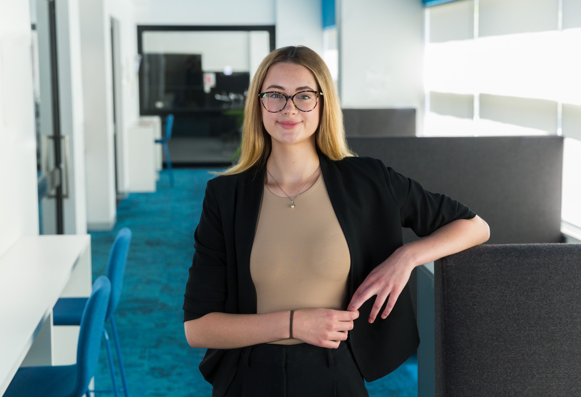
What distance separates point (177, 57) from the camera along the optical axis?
1042cm

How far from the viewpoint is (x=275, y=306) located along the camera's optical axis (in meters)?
1.33

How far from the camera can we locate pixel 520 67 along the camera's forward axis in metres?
3.81

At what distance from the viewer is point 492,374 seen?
50.7 inches

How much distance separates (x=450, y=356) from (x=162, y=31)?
987 centimetres

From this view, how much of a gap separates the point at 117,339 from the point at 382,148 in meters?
1.62

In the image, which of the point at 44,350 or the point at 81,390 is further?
the point at 44,350

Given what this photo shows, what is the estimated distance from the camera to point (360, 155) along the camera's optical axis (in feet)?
10.3

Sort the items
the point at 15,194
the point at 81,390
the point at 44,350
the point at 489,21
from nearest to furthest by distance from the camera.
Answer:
1. the point at 81,390
2. the point at 44,350
3. the point at 15,194
4. the point at 489,21

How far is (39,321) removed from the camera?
6.26 feet

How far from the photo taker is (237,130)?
1066cm

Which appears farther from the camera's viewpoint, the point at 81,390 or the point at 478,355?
the point at 81,390

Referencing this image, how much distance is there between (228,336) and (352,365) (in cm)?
30

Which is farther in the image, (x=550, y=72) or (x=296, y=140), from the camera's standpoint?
(x=550, y=72)

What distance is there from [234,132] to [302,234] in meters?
9.52

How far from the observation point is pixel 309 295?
132 centimetres

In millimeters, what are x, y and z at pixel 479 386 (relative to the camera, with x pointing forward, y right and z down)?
(1289, 417, 415)

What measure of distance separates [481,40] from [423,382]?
3.35m

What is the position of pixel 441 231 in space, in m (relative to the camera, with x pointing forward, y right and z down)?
(1.37, 0.36, 0.08)

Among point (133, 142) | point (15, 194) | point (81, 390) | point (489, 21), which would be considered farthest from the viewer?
point (133, 142)

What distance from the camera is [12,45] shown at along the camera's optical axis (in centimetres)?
293

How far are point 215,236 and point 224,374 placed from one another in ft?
1.06

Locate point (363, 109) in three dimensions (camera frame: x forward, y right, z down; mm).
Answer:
(5102, 636, -778)
